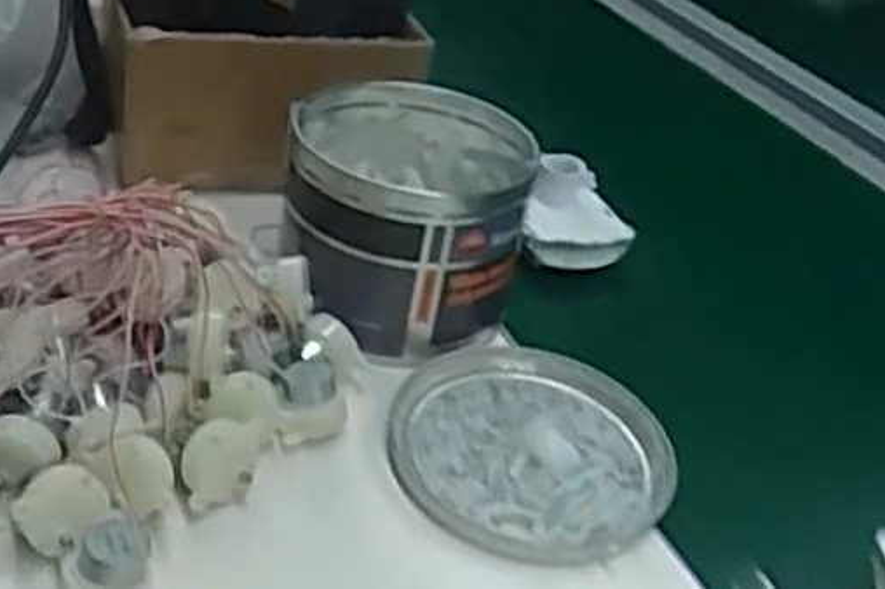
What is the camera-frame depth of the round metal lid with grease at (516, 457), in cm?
49.7
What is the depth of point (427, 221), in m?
0.519
